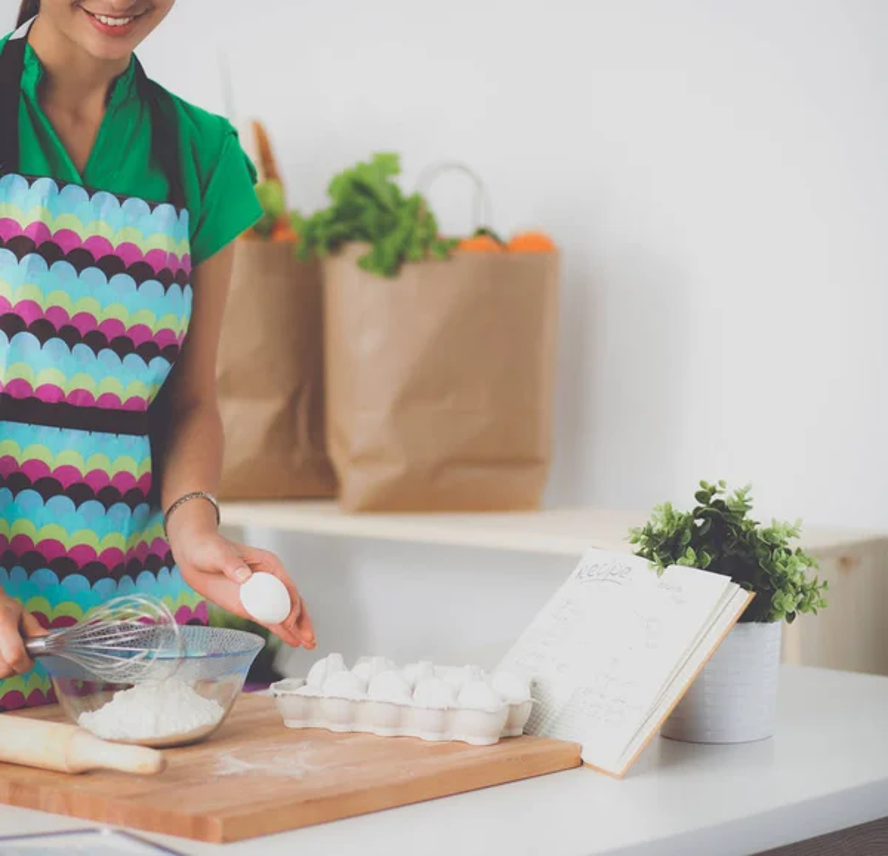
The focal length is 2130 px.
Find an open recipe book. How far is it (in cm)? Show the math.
Position in the image: (620, 650)
Edge pixels: (532, 733), (715, 573)
Size in pixels = sqrt((715 - 532)**2 + (733 - 573)**2) = 243 px
True size ~ 23.9 cm
Distance = focal length * true size / size in pixels = 2130 * 23.9 / 243 = 209.5 cm
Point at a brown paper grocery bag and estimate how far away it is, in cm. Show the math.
Position in the image: (440, 381)
Edge pixels: (422, 508), (458, 253)
Size in pixels = sqrt((458 - 422)**2 + (508 - 253)**2) = 258 px
True size ~ 39.7 cm
Distance = focal length * true size / size in pixels = 2130 * 39.7 / 258 = 327.8 cm
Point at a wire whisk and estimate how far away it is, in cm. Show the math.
Position in the image: (119, 640)
Edge pixels: (25, 647), (182, 637)
Size in pixels = sqrt((182 - 25)**2 + (647 - 637)**2) = 157 px
True size ~ 14.5 cm
Distance = focal length * true size / size in pixels = 2130 * 14.5 / 157 = 196.7 cm
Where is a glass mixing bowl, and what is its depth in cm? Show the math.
Position in the image: (163, 695)
Edge pixels: (65, 713), (264, 644)
Size in pixels = sqrt((264 - 65)**2 + (713 - 644)**2) = 211 px
True size ~ 19.4 cm
Distance = focal length * true size / size in pixels = 2130 * 19.4 / 211 = 195.8 cm
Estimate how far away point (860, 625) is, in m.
2.99
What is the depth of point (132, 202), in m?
2.31
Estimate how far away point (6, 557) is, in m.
2.29
